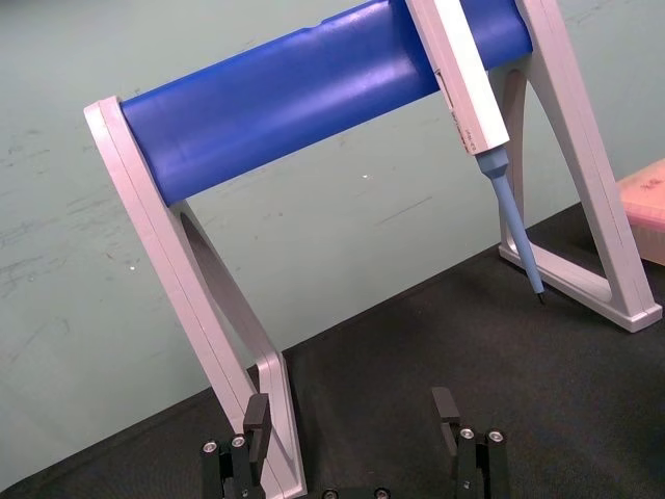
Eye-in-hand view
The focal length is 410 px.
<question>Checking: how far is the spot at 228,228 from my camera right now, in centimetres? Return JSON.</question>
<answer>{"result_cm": 65.7}</answer>
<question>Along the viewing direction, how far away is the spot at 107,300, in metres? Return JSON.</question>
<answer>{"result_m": 0.647}</answer>
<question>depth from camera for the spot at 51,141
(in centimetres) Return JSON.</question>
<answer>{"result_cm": 57.0}</answer>
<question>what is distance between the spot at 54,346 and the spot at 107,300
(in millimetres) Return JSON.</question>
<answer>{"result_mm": 121}</answer>
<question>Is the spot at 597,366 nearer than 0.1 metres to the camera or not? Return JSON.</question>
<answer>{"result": false}</answer>
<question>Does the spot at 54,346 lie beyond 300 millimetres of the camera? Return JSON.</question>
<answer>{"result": true}</answer>
